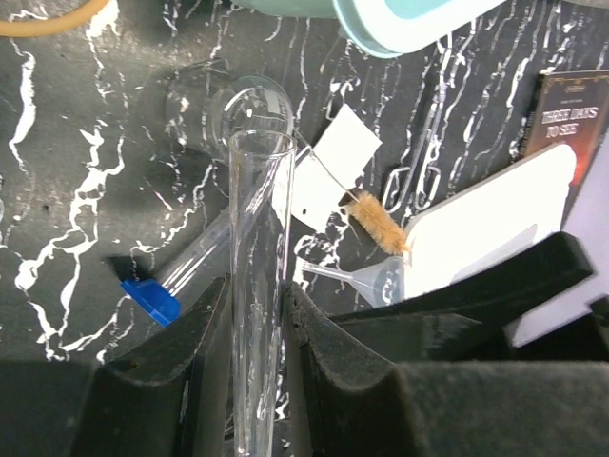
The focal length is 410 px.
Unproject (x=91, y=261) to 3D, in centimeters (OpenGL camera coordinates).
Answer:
(-14.2, -2.2, -26.1)

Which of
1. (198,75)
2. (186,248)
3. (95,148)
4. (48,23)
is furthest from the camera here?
(186,248)

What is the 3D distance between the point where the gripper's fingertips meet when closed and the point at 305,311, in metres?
0.048

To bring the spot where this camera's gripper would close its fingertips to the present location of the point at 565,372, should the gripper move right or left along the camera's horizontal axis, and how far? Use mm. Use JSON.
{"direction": "right", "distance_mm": 39}

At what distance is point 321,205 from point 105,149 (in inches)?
7.25

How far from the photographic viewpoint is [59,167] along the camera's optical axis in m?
0.230

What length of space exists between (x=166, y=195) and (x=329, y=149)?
140mm

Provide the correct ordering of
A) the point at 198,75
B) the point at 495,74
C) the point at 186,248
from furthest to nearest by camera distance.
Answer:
the point at 495,74, the point at 186,248, the point at 198,75

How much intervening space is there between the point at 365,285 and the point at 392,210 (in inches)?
3.22

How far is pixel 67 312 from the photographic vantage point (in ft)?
0.864

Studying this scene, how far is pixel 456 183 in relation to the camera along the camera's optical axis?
47.6 centimetres

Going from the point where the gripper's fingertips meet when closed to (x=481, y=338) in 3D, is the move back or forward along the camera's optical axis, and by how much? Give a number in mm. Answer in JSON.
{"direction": "forward", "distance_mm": 52}

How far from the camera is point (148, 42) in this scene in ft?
0.775

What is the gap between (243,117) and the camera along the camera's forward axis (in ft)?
0.727

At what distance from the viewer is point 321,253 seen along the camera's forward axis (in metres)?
0.390

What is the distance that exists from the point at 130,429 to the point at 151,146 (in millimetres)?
249

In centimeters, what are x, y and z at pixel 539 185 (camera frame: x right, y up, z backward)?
(29.3, 5.4, -54.5)

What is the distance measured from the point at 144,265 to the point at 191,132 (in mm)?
100

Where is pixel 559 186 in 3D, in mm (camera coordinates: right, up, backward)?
(333, 56, -573)

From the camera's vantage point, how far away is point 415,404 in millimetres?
32

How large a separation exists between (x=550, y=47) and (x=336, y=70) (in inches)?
12.19

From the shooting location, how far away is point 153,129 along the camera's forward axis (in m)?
0.256

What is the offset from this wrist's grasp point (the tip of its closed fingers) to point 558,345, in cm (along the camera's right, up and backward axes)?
(13.1, -3.3, -4.7)

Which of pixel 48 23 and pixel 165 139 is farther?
pixel 165 139

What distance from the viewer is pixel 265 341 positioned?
0.149m

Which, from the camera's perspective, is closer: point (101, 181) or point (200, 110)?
point (101, 181)

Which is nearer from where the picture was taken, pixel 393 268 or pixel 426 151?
pixel 426 151
